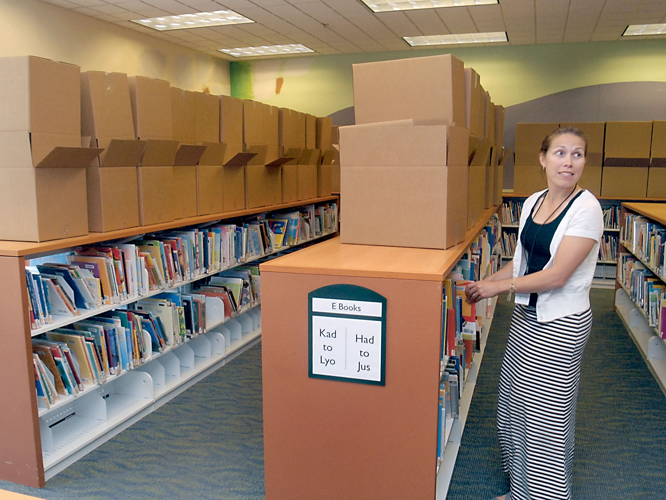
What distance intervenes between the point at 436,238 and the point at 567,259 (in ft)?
1.71

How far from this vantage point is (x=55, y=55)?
581cm

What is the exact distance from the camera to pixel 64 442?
8.62 ft

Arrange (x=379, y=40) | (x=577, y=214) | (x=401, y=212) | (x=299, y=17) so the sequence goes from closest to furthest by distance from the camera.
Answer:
(x=577, y=214) → (x=401, y=212) → (x=299, y=17) → (x=379, y=40)

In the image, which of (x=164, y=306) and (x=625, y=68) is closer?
(x=164, y=306)

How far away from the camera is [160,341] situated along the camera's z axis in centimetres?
318

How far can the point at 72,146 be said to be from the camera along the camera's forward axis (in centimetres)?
254

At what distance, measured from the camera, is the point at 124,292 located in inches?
113

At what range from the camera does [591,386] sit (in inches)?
137

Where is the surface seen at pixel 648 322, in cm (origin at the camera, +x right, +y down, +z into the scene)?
(217, 50, 375)

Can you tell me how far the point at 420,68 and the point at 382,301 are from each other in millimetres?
1095

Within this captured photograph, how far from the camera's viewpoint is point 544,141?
1999 millimetres

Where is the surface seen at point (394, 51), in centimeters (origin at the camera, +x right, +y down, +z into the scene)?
(90, -290, 803)

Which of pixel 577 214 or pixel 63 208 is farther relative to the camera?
pixel 63 208

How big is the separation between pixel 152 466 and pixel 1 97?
174 centimetres

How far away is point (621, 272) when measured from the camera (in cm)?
503

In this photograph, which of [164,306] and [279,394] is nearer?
[279,394]

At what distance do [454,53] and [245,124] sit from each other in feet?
15.5

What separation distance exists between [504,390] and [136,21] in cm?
605

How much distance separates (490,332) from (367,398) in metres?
2.99

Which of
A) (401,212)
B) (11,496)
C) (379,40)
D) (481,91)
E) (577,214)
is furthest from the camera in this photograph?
(379,40)

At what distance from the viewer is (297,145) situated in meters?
4.82

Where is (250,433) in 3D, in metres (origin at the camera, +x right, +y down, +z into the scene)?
(-0.43, 0.95, 2.87)
